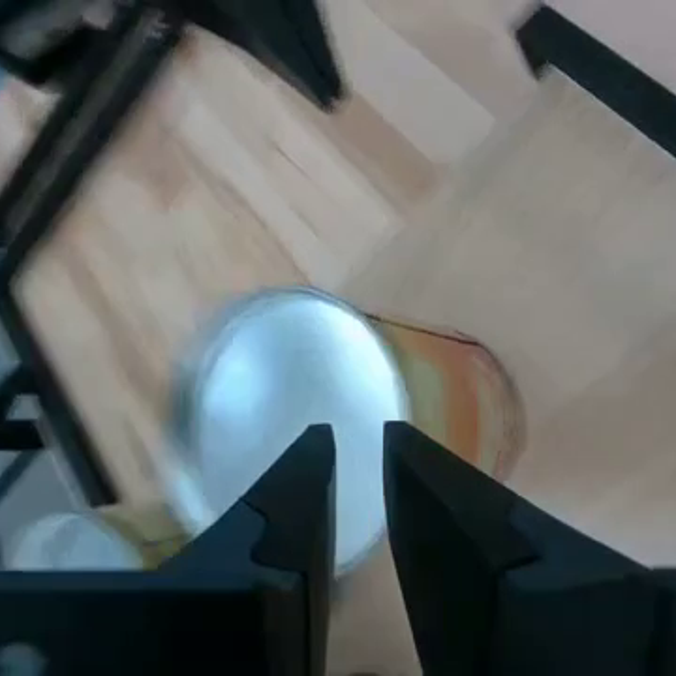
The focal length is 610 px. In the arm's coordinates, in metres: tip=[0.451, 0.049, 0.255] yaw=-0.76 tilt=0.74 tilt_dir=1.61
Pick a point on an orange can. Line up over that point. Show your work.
Orange can: pixel (312, 406)
Spot straight below the gripper: (515, 439)
Offset right in the picture ≈ -0.018 m
Offset up in the picture ≈ 0.009 m
Picture right, in the arm's axes = (cos(yaw), sin(yaw)) = (cos(-0.76), sin(-0.76)) = (0.725, -0.689)
Picture up, in the arm's axes = (-sin(yaw), cos(yaw)) = (0.689, 0.725)
Move = offset right × picture right + offset up × picture up = -0.018 × (0.725, -0.689) + 0.009 × (0.689, 0.725) = (-0.007, 0.019) m
New position = tip + move = (0.451, 0.049) + (-0.007, 0.019) = (0.444, 0.068) m
Distance to move = √((-0.007)² + 0.019²) = 0.02025 m
Already lined up (within 0.02 m)? 0.02025 ≥ 0.02, so no
